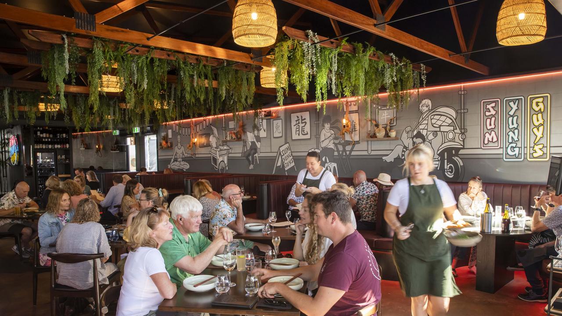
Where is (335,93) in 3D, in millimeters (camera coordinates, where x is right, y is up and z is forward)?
(891, 1064, 6246)

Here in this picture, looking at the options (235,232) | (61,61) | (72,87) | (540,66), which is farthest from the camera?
(72,87)

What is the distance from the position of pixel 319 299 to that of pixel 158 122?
1164 centimetres

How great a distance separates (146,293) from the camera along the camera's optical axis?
7.54 ft

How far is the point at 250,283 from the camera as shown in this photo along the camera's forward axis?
222 cm

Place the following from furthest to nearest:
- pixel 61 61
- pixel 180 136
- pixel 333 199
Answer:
pixel 180 136 > pixel 61 61 > pixel 333 199

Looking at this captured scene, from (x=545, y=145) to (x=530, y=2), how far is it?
3568mm

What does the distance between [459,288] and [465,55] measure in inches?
157

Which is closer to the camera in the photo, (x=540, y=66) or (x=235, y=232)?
(x=235, y=232)

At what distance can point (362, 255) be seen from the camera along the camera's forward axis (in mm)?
2059

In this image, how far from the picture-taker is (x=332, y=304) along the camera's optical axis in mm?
1959

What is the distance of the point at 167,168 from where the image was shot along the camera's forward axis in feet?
43.5

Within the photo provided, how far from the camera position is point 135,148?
655 inches

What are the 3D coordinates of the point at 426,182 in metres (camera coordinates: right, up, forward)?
(1.16, -0.20, 3.02)

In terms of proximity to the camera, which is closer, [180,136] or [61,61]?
[61,61]

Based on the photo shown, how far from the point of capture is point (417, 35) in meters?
7.79

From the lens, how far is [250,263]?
100 inches

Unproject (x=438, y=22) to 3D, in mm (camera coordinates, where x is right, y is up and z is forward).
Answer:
(3108, 2674, 7508)

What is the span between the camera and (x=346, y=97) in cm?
892

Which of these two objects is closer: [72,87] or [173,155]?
[72,87]

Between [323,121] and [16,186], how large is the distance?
666 cm

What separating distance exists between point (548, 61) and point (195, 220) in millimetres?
6501

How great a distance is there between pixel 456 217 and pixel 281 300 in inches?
69.6
